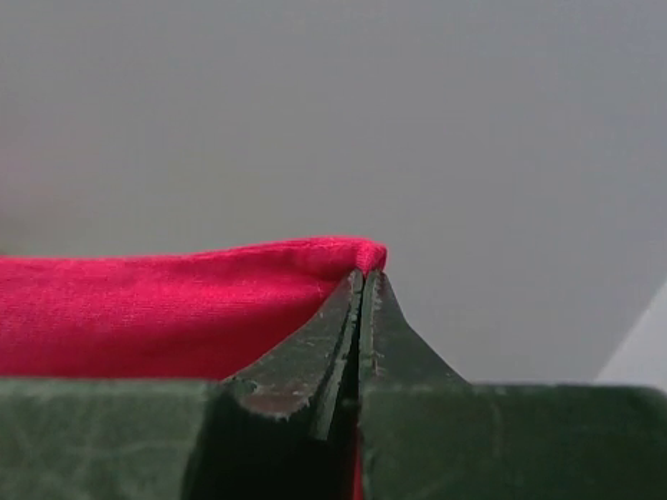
Figure out whether point <380, 351> or point <48, 37> is nearer the camera.
That would be point <380, 351>.
From the camera's viewpoint, is point <334, 78> closer in than point <165, 175>?
yes
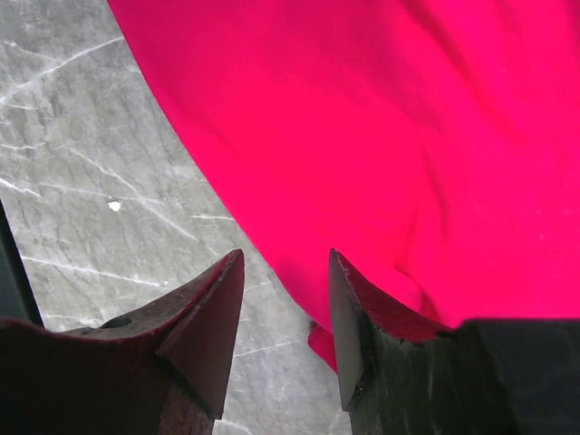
Figure out whether point <499, 115> or point <400, 377> is nearer the camera.
That would be point <400, 377>.
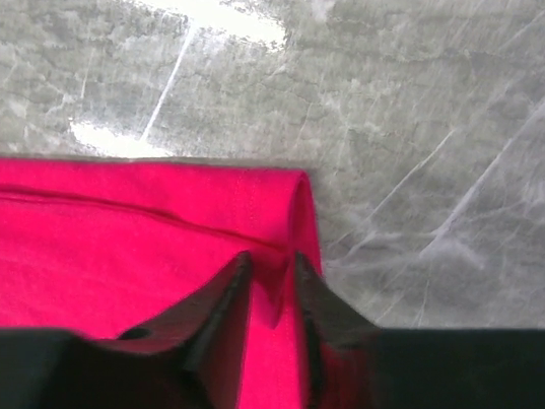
Figure out whether point <15, 248> or point <149, 30> is nearer the camera.
That would be point <149, 30>.
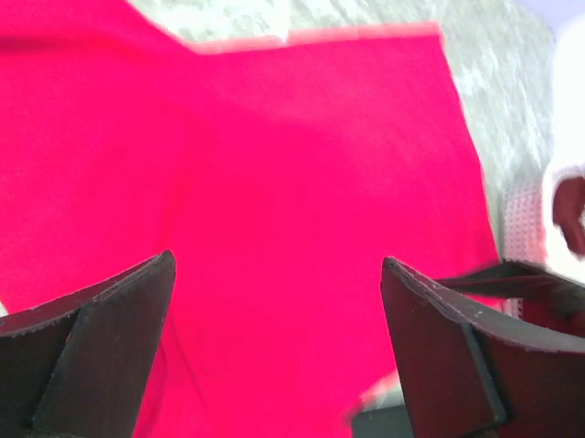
Figure out whether point <18, 301> or point <240, 416> is nearer the camera.
That would be point <18, 301>.
